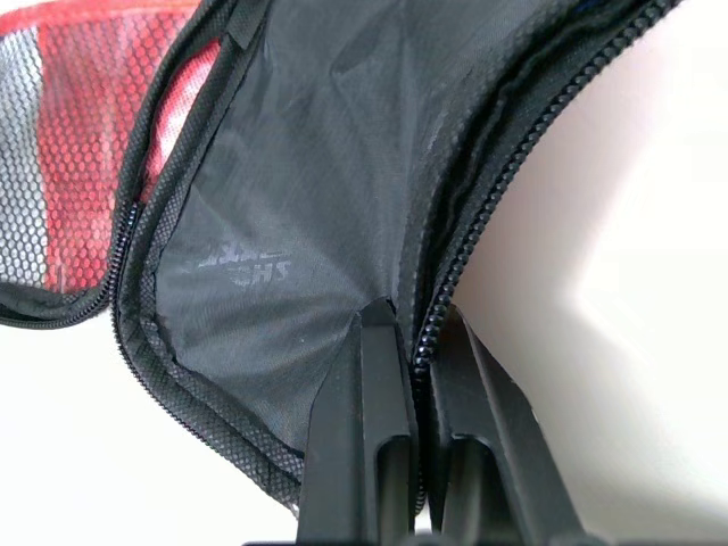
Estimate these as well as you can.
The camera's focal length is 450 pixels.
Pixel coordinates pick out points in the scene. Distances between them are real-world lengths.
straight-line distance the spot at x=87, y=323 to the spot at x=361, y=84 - 6 inches.
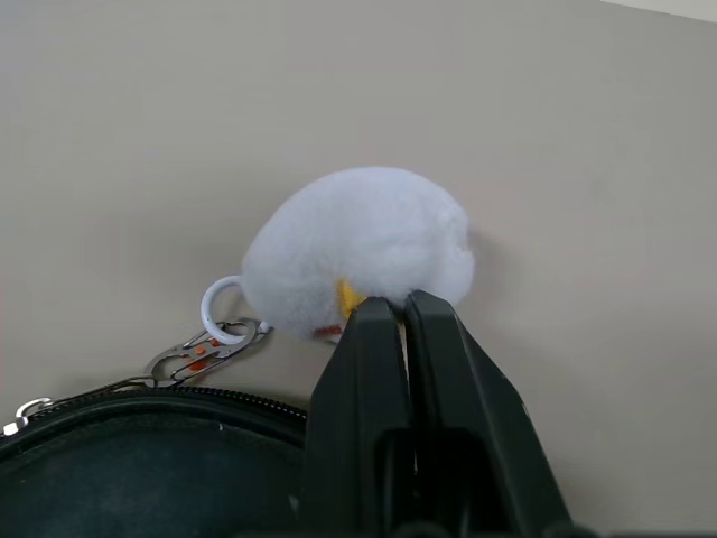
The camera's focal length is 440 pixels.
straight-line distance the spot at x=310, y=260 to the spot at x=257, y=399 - 2 inches.
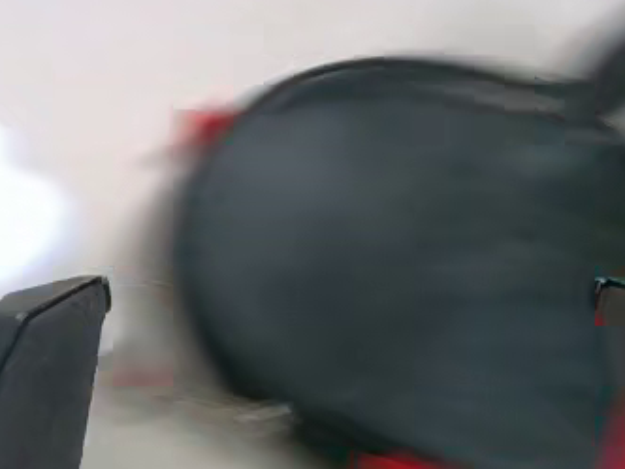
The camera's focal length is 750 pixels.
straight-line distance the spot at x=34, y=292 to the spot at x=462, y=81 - 9 inches.
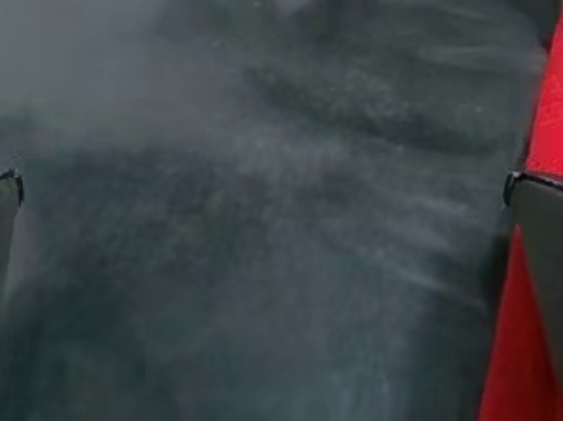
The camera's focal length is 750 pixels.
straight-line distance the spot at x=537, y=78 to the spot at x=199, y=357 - 3 inches.
